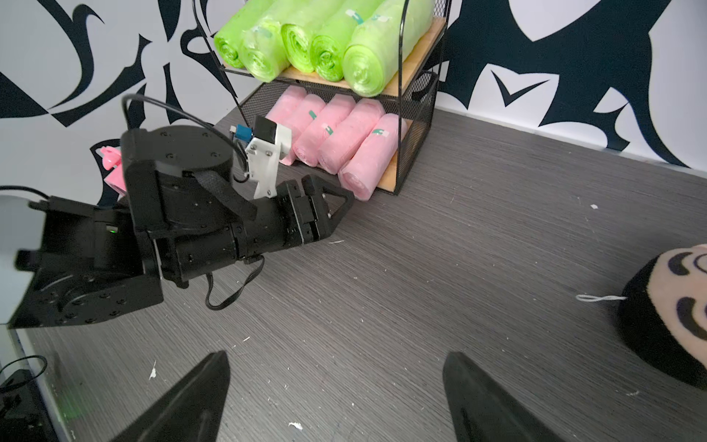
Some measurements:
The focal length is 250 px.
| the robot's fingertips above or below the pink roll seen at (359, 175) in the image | Below |
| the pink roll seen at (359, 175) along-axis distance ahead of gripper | 297 millimetres |
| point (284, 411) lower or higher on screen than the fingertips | Lower |
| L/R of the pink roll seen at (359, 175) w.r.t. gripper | Right |
